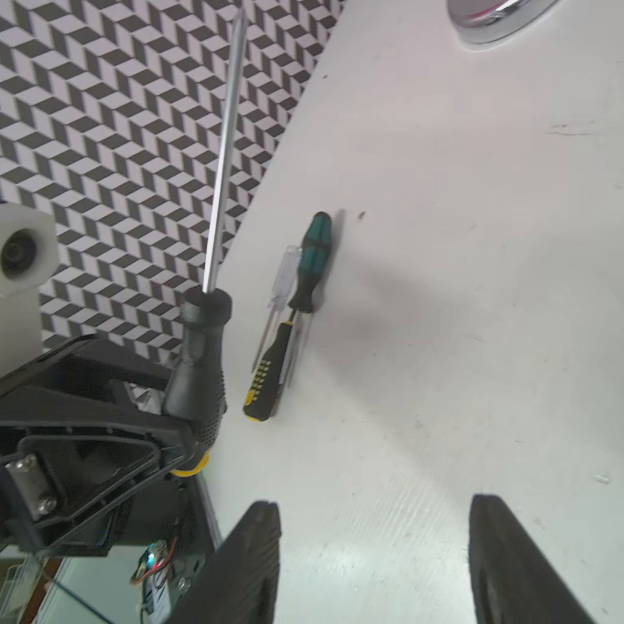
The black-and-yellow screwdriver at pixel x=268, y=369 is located 28.6 centimeters from the end effector's fingertips.
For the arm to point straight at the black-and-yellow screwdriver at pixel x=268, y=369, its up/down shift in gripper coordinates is 14.8 centimeters down.
